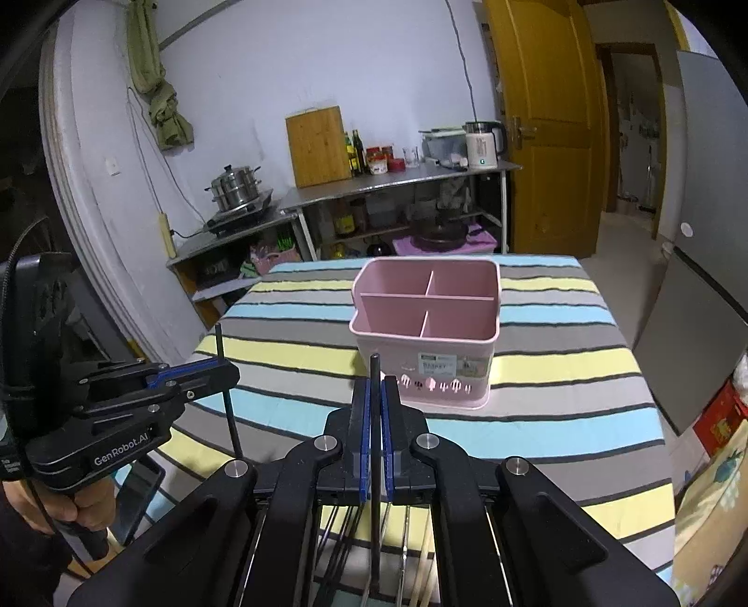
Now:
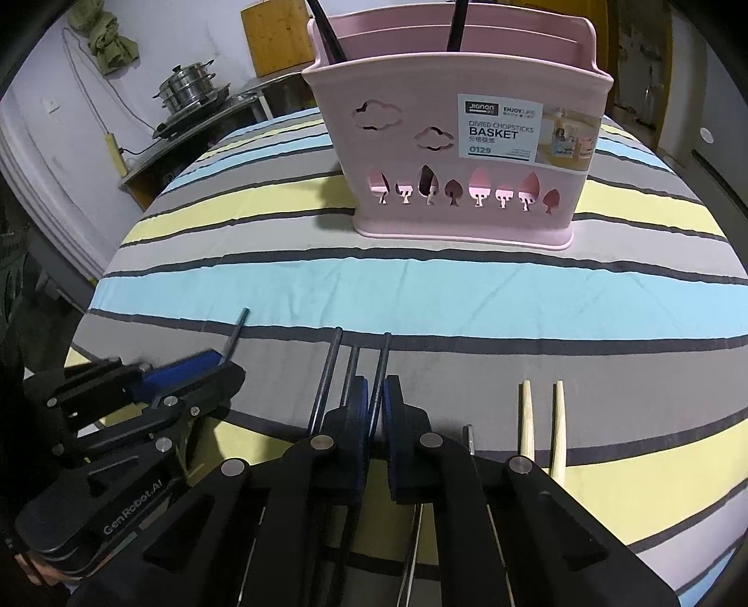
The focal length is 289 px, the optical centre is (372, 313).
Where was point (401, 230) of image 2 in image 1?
hidden
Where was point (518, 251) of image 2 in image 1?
[450, 413]
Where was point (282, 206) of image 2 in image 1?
[329, 367]
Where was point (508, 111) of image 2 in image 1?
[440, 358]
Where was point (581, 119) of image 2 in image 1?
[477, 359]
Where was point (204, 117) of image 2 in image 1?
[250, 223]
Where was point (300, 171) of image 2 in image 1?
[339, 340]
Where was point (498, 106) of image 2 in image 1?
[435, 357]
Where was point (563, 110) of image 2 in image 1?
[467, 356]
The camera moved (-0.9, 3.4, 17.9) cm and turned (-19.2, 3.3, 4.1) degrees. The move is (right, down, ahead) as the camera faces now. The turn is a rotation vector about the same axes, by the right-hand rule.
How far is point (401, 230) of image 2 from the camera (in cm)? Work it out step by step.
Match in image 1: hidden, so can't triangulate
Depth by eye ≈ 16.7 cm
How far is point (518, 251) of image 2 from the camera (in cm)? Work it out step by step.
Match in image 1: (450, 413)
Lens distortion: too large to triangulate
Depth by eye ≈ 14.3 cm
